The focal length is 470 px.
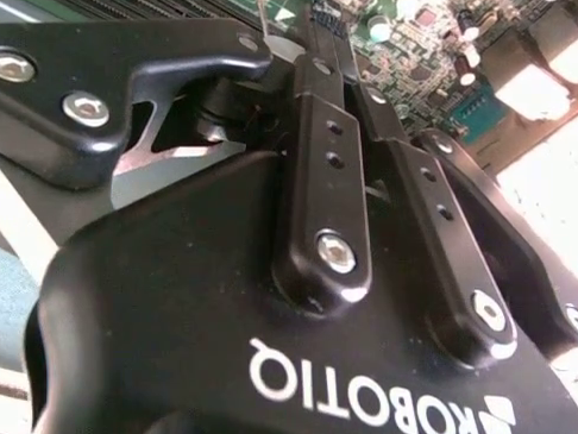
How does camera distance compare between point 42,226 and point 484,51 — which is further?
point 484,51

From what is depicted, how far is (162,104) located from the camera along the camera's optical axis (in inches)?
4.36

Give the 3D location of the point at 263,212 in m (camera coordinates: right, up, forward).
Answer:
(-0.005, 0.001, 0.087)

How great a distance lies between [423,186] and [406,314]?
0.033 meters

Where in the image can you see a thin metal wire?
(262, 7)

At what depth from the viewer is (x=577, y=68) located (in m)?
0.195

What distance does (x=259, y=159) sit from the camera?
0.097 m

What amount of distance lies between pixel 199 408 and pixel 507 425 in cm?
5.1

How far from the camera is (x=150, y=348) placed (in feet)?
0.195

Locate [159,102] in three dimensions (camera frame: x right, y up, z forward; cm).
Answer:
(-3.1, 2.7, 10.9)

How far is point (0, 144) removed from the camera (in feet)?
0.256

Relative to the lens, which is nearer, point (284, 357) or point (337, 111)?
point (284, 357)

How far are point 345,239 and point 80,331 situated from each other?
44mm

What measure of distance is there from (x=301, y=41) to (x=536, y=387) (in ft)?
0.385

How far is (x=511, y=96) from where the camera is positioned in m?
0.203

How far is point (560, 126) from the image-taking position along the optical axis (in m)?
0.210

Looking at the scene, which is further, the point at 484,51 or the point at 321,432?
the point at 484,51

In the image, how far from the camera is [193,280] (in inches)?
2.73
